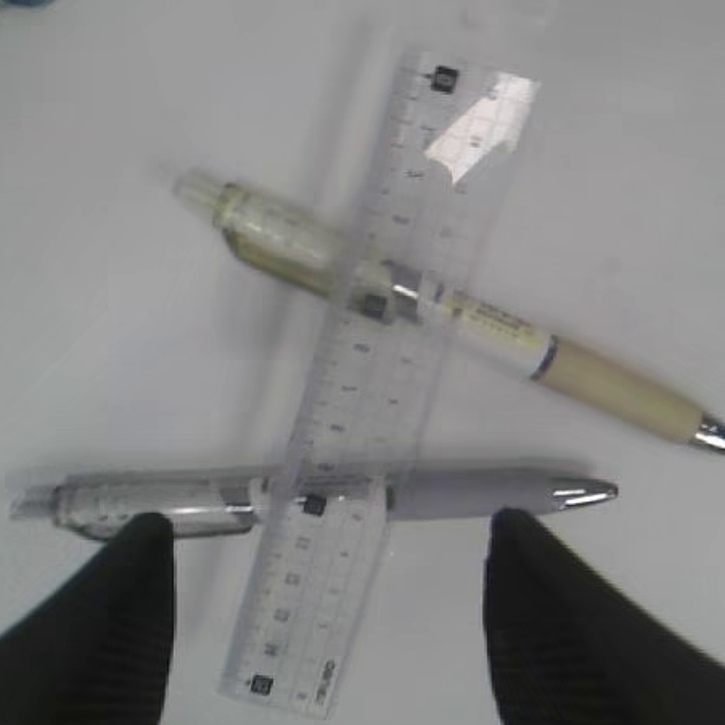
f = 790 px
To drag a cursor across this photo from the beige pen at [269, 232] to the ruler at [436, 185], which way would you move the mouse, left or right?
Right
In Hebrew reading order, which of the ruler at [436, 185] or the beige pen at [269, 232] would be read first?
The ruler
